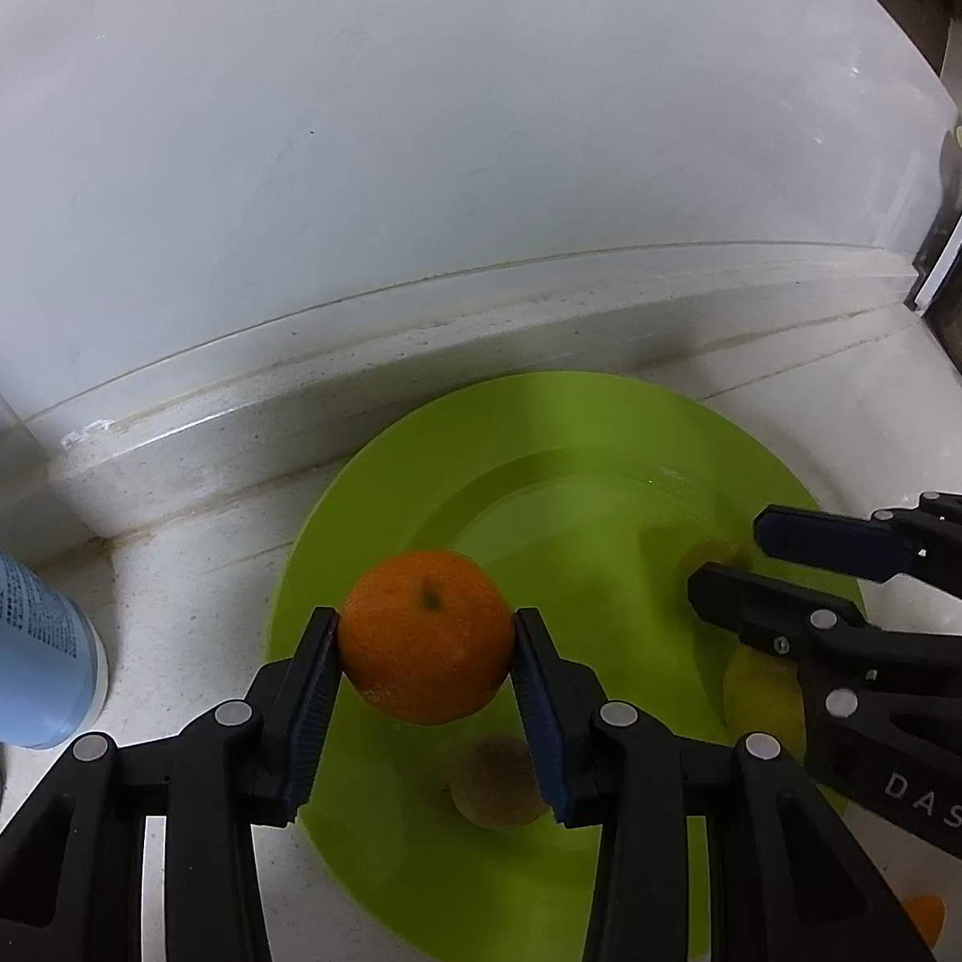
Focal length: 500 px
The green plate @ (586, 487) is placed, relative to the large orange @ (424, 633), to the right in this shot.
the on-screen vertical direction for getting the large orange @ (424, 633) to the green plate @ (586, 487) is up
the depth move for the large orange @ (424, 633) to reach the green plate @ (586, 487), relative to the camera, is farther
